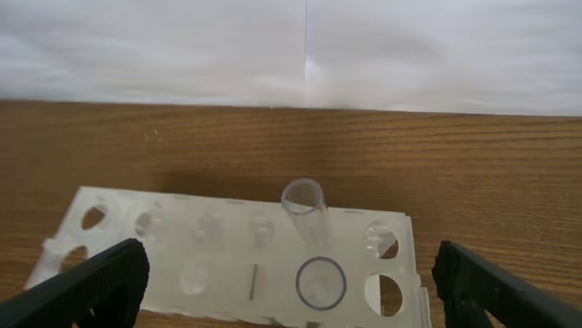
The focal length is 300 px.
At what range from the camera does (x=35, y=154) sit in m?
0.29

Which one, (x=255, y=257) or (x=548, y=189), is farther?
(x=548, y=189)

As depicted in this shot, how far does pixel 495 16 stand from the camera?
0.22m

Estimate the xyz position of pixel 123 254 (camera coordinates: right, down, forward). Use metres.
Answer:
(-0.050, 0.026, 0.088)

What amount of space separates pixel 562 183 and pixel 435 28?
179 millimetres

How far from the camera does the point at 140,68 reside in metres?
0.29

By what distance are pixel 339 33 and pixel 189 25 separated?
0.12 meters

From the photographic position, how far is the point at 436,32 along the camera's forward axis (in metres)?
0.24

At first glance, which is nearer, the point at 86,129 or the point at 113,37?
the point at 113,37

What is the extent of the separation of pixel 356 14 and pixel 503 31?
11.7cm

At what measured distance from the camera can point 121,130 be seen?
12.09 inches

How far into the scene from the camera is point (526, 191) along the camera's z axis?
258 millimetres

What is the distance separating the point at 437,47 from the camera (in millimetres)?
248

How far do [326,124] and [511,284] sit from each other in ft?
0.81

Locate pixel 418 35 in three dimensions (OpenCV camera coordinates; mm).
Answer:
(105, -106, 240)

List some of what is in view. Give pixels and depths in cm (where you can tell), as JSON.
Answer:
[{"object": "test tube rack", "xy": [173, 251], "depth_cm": 15.1}, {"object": "leaning test tube", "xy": [305, 210]}]

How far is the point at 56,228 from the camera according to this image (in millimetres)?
254

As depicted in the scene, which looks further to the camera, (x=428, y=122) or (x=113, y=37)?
(x=428, y=122)
